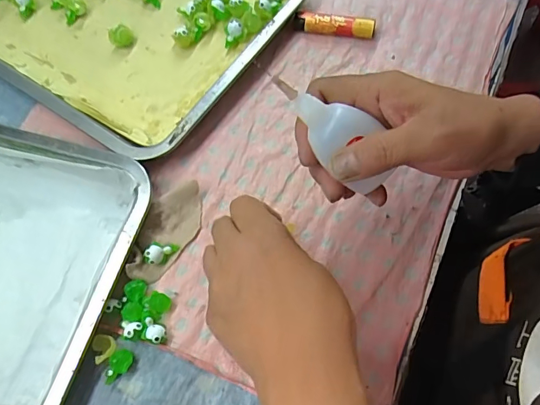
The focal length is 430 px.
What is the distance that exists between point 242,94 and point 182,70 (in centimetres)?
6.5

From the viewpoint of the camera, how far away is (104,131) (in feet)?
1.298

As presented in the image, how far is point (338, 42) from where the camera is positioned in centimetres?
43.0

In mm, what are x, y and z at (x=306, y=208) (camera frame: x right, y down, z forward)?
(33, 6, 369)

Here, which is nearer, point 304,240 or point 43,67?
point 304,240

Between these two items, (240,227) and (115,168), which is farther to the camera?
(115,168)

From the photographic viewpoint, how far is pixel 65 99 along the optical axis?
418 mm

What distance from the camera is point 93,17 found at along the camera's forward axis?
0.471 meters

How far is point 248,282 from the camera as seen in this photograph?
9.70 inches

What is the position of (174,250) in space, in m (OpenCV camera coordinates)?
(-0.077, 0.040, 0.355)

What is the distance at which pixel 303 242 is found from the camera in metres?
0.360

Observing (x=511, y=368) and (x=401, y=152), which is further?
(x=511, y=368)

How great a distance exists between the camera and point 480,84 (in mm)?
403

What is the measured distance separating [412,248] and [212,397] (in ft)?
0.651

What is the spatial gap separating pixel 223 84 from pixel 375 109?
178mm

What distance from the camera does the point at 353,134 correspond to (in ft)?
0.871

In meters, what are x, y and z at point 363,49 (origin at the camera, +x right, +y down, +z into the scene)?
(0.094, -0.150, 0.427)

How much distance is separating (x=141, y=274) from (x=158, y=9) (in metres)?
0.282

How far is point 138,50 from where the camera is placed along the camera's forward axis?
0.450 meters

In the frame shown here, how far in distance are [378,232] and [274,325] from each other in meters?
0.151

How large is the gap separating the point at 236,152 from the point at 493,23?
291mm

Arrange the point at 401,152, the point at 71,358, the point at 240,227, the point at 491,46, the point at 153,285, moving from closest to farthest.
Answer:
1. the point at 401,152
2. the point at 240,227
3. the point at 71,358
4. the point at 153,285
5. the point at 491,46

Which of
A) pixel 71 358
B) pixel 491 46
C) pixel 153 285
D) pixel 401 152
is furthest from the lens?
pixel 491 46
